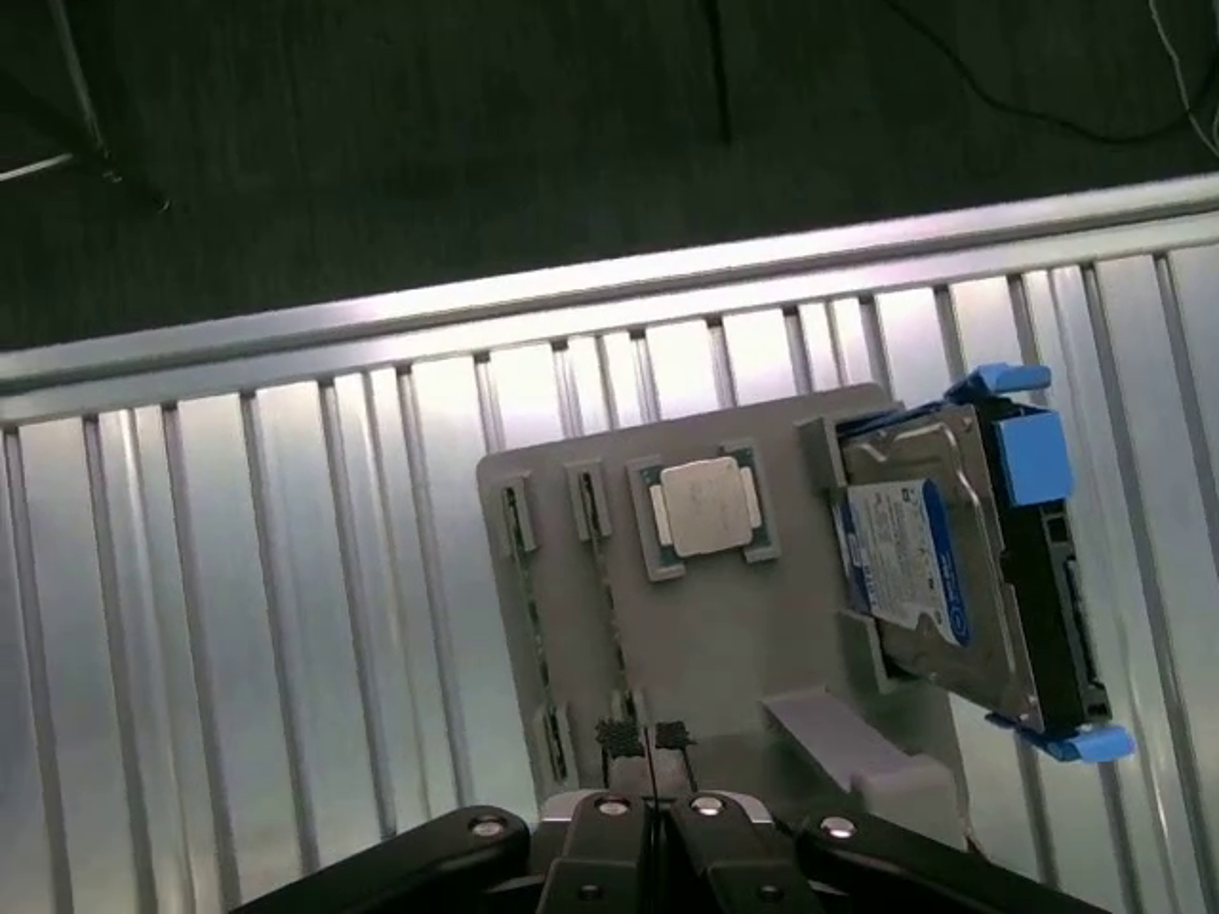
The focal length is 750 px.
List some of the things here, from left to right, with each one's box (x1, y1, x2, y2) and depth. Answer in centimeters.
1. gray plastic board: [478, 385, 960, 794]; 36.3 cm
2. gray plastic block: [490, 474, 537, 560]; 34.5 cm
3. gray plastic block: [528, 706, 579, 796]; 33.9 cm
4. gray plastic block: [566, 459, 611, 543]; 34.7 cm
5. gray plastic block: [627, 455, 686, 583]; 35.5 cm
6. gray plastic block: [720, 438, 781, 564]; 35.7 cm
7. gray plastic block: [764, 689, 966, 849]; 22.8 cm
8. gray plastic block: [798, 417, 848, 489]; 34.5 cm
9. hard drive: [836, 366, 1110, 741]; 24.6 cm
10. gray plastic block: [838, 611, 914, 697]; 33.8 cm

